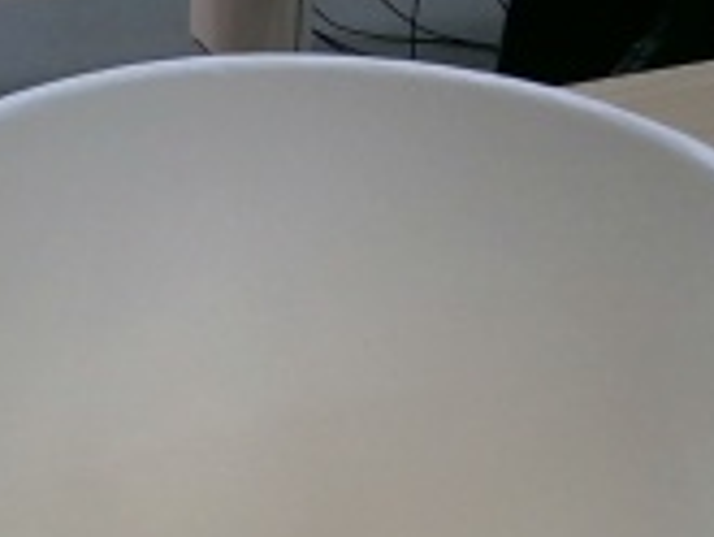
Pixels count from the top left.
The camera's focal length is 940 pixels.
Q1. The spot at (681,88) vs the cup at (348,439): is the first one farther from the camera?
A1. yes

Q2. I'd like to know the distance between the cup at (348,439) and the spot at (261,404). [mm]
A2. 13 millimeters

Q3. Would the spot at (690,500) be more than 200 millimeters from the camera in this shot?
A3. no

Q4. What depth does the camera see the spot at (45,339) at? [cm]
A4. 10.4 centimeters

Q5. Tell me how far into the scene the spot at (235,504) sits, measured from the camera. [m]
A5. 0.140 meters

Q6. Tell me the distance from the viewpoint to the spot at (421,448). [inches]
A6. 5.1 inches

